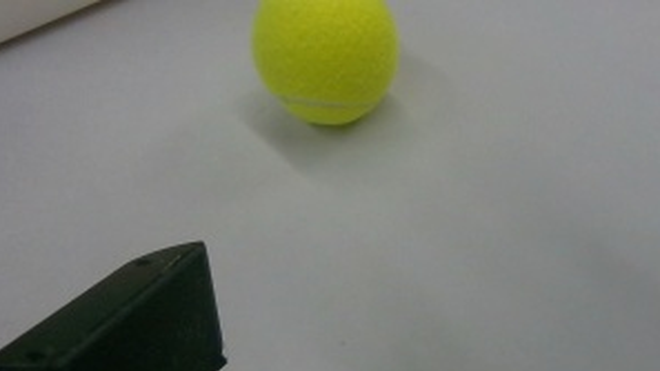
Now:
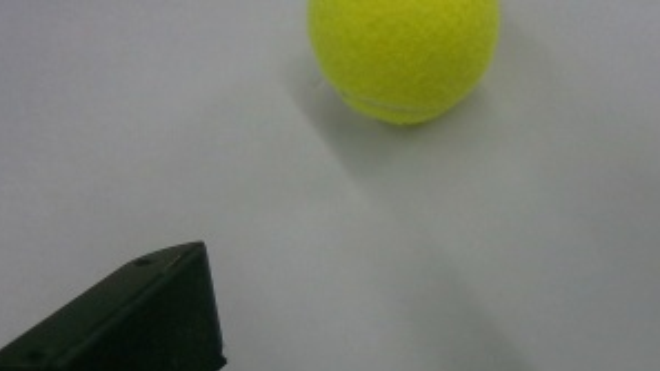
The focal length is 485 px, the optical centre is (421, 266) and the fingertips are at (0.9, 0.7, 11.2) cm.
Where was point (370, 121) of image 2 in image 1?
[307, 126]
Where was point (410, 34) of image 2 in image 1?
[329, 40]
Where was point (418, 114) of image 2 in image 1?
[345, 110]
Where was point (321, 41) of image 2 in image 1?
[263, 58]
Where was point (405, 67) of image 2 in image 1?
[329, 66]
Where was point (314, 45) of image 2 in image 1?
[258, 65]
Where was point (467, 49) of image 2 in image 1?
[374, 53]
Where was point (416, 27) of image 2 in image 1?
[334, 35]
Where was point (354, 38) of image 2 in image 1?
[289, 48]
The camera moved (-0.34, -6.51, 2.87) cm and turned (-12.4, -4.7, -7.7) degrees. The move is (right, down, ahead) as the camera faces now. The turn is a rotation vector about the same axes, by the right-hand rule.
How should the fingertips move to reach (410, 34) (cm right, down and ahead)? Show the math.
In image 1: (329, 40)
Lens distortion: small
Without the rotation = (329, 40) rotated by (12.4, 4.7, 7.7) degrees = (402, -111)
Parallax in y = -111 - 34 = -145 px
Pixels from centre = -111 - 266 = -377 px
Depth = (focal length * move down - pixels from centre * move ahead) / parallax = (485 * (-6.51) - (-377) * 2.87) / (-145) = (-3157.35 - (-1081.99)) / (-145) = -2075.36 / (-145) = 14.3 cm
Right of the camera = (x - centre x) * depth / focal length = (410 - 421) * 14.3 / 485 = -0.3 cm
Down from the camera = (y - centre y) * depth / focal length = (34 - 266) * 14.3 / 485 = -6.8 cm
Offset = (right, down, depth) - fingertips = (-0.3, -6.8, 14.3) - (0.9, 0.7, 11.2) = (-1.2, -7.5, 3.1) cm
If I closed now, would that point be between the fingertips? no
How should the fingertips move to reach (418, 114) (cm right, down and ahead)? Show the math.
In image 1: (345, 110)
Lens distortion: small
Without the rotation = (345, 110) rotated by (12.4, 4.7, 7.7) degrees = (411, -22)
Parallax in y = -22 - 114 = -136 px
Pixels from centre = -22 - 266 = -288 px
Depth = (focal length * move down - pixels from centre * move ahead) / parallax = (485 * (-6.51) - (-288) * 2.87) / (-136) = (-3157.35 - (-826.56)) / (-136) = -2330.79 / (-136) = 17.1 cm
Right of the camera = (x - centre x) * depth / focal length = (418 - 421) * 17.1 / 485 = -0.1 cm
Down from the camera = (y - centre y) * depth / focal length = (114 - 266) * 17.1 / 485 = -5.4 cm
Offset = (right, down, depth) - fingertips = (-0.1, -5.4, 17.1) - (0.9, 0.7, 11.2) = (-1.0, -6.1, 5.9) cm
If I closed now, would that point be between the fingertips? no
